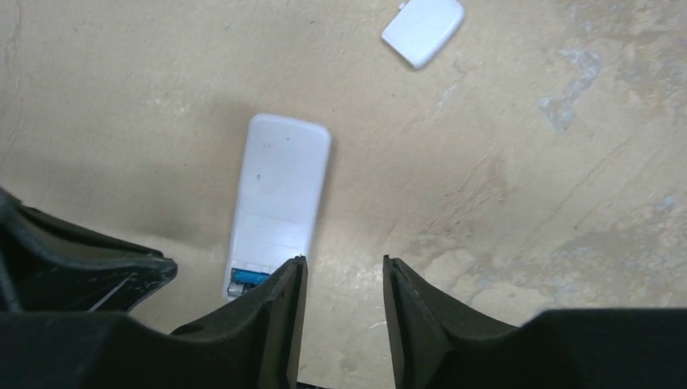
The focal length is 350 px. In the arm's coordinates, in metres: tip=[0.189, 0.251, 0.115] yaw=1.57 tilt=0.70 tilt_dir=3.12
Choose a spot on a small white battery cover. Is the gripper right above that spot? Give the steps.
Small white battery cover: at (423, 29)
Going straight down, the gripper lands at: (344, 219)
Offset right in the image ~ 0.052 m
Offset up in the image ~ 0.128 m
Image right, in the arm's axes = (cos(yaw), sin(yaw)) = (cos(1.57), sin(1.57)) = (0.001, 1.000)
Image up, in the arm's axes = (-sin(yaw), cos(yaw)) = (-1.000, 0.001)
Move = offset right * image right + offset up * image up = 0.052 * (0.001, 1.000) + 0.128 * (-1.000, 0.001) = (-0.128, 0.052) m
New position = tip + move = (0.189, 0.251) + (-0.128, 0.052) = (0.061, 0.303) m
Distance to move = sqrt((-0.128)**2 + 0.052**2) = 0.138 m
Lined up (within 0.02 m)? 0.138 >= 0.02, so no
